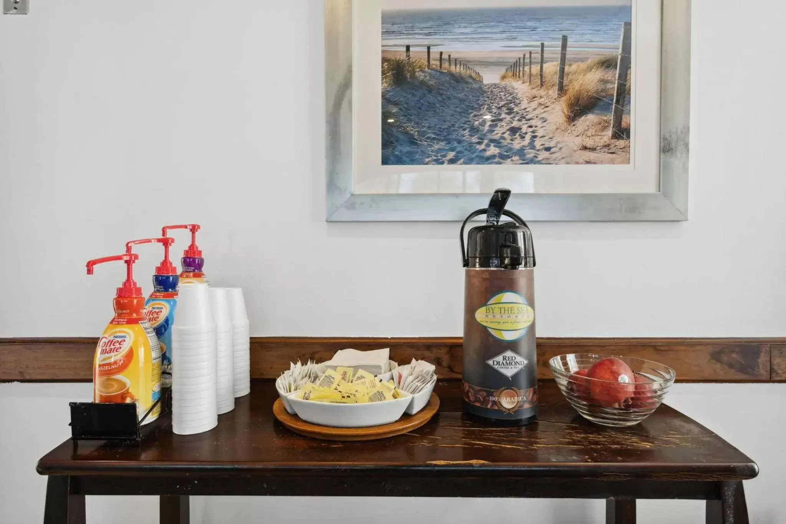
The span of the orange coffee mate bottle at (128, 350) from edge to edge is 0.103 metres.
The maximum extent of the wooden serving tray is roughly 0.243 metres.
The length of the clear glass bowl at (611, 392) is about 0.185 metres.
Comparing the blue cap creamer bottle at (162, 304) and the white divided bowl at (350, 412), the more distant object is the blue cap creamer bottle.
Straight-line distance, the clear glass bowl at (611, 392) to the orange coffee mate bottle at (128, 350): 0.780 metres.
